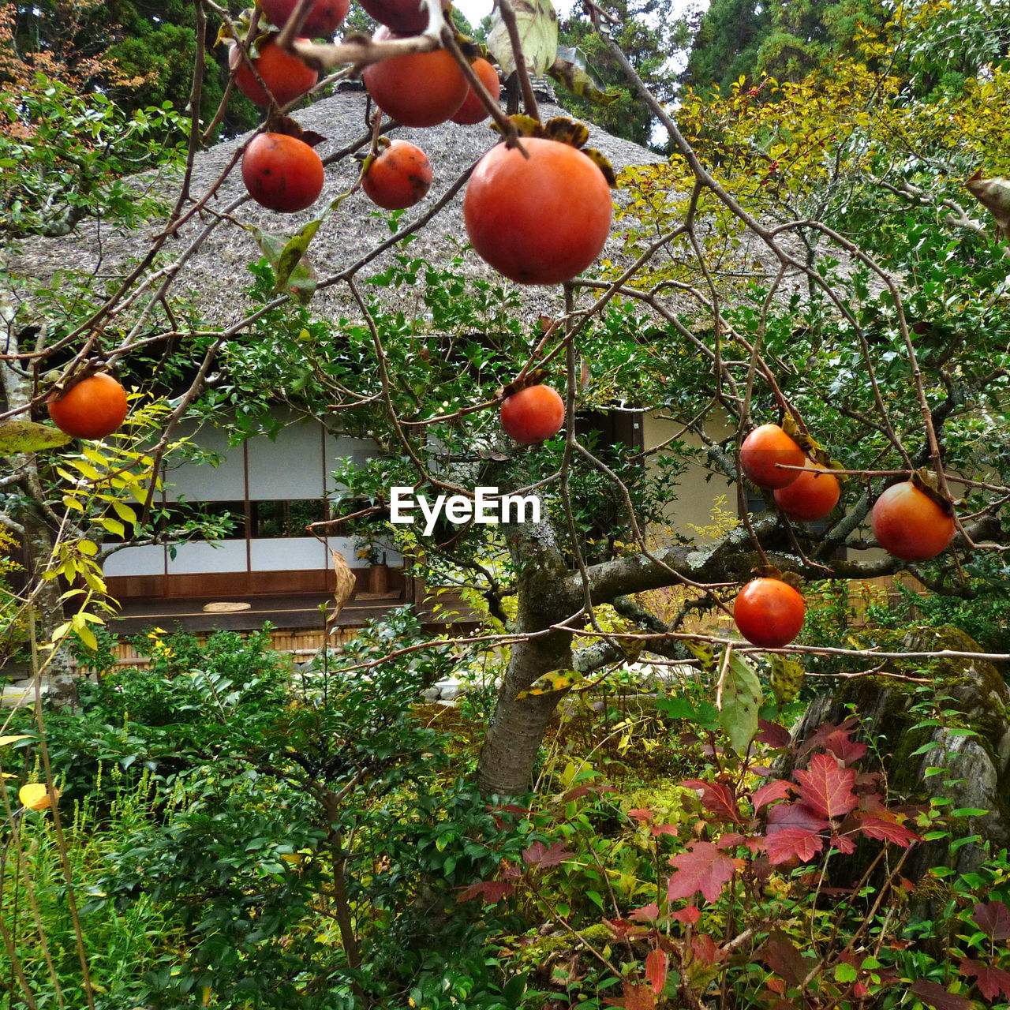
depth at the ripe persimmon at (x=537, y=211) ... 452 mm
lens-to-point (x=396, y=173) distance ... 541 mm
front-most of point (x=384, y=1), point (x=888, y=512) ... point (x=384, y=1)
